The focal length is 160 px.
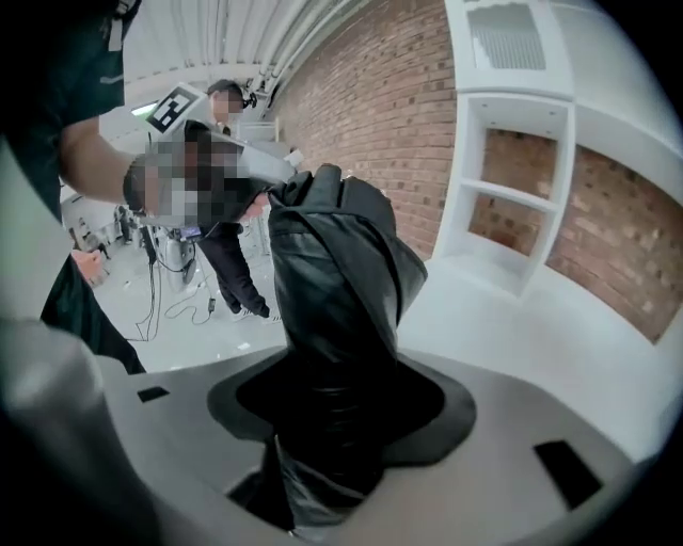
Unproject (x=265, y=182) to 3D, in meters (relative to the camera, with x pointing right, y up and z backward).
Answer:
(-0.083, 0.093, -0.153)

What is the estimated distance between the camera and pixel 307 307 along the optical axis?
82 mm

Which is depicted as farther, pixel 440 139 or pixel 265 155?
pixel 440 139

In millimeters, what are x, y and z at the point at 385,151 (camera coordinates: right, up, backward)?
(258, 666, -783)

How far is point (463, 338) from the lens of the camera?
0.665ft

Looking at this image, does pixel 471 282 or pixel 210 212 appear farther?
pixel 471 282

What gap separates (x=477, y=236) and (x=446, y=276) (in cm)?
31.4

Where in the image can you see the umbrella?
(336, 267)

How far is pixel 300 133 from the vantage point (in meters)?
1.503

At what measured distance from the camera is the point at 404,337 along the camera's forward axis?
21.2 centimetres

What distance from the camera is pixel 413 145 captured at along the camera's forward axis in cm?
64.1

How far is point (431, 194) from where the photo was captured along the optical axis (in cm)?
66.1

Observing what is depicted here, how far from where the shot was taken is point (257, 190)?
0.518ft

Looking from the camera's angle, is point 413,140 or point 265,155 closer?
point 265,155

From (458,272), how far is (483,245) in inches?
9.69

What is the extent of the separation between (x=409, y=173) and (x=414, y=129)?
228 millimetres

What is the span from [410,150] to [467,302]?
0.775m

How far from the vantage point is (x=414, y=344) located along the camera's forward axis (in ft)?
0.658
